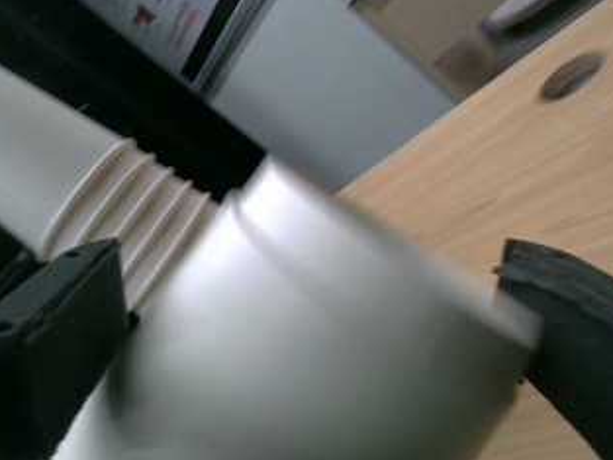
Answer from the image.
Query: Could you tell me how far apart the cup at pixel (296, 327) and point (584, 55) really are in centimetres?
Result: approx. 40.0 centimetres
Query: Answer this for the image: point (245, 341) closer to the camera than point (584, 55)? (yes/no)
Result: yes
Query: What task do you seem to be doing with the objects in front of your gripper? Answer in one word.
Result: Stacking
Query: how far away is point (425, 83) from the camera in this shot
In centimetres, please.
Result: approx. 158.0 centimetres
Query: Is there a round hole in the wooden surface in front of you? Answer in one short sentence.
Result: Yes, there is a round hole in the wooden surface.
Query: What depth would a depth sensor at the camera report for the cup at pixel (296, 327) in centimetres?
Result: approx. 6.6 centimetres
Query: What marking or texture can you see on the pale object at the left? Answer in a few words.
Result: Raised parallel ridges
